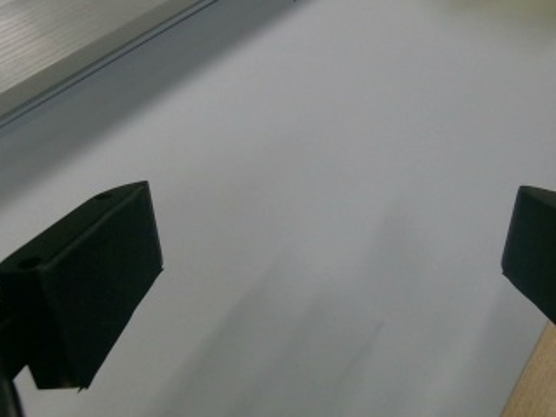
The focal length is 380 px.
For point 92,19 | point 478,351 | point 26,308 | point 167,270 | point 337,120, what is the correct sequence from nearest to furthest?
point 26,308 → point 478,351 → point 167,270 → point 337,120 → point 92,19

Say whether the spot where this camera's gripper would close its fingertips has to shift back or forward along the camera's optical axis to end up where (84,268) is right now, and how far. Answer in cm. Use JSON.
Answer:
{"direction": "back", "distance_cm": 3.9}

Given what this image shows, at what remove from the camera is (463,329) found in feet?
0.424

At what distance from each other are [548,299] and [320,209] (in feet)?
0.306

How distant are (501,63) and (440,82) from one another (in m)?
0.041

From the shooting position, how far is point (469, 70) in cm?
20.0

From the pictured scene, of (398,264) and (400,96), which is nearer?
(398,264)

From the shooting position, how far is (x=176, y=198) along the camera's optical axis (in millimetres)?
166

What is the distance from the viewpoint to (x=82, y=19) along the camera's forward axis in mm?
214

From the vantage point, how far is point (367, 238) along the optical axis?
15.0 cm

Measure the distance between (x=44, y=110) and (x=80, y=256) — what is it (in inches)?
6.33

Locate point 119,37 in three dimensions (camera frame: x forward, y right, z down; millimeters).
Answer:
(209, -85, -92)

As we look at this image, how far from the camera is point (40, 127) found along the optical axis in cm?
19.2

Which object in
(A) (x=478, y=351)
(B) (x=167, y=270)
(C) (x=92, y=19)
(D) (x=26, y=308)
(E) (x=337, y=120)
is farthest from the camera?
(C) (x=92, y=19)

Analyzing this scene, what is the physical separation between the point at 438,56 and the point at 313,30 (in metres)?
0.075

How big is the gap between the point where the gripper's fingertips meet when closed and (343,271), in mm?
36

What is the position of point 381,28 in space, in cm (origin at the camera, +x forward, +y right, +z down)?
(22.2, 6.2, -10.8)

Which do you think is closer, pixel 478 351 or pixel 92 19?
pixel 478 351

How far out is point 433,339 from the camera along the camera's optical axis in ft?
0.420

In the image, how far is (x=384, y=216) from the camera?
0.510ft

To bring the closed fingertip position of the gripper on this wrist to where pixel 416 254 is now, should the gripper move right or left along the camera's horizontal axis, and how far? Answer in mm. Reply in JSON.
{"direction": "right", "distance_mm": 37}

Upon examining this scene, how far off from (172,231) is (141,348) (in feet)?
0.150

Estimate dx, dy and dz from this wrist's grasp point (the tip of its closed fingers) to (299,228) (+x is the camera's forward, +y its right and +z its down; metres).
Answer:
(0.042, -0.009, 0.001)

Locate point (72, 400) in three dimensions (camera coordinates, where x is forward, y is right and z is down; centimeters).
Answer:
(12.6, -6.6, 6.2)

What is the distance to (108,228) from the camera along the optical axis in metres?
0.080

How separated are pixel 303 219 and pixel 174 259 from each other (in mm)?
53

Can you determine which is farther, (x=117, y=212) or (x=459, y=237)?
(x=459, y=237)
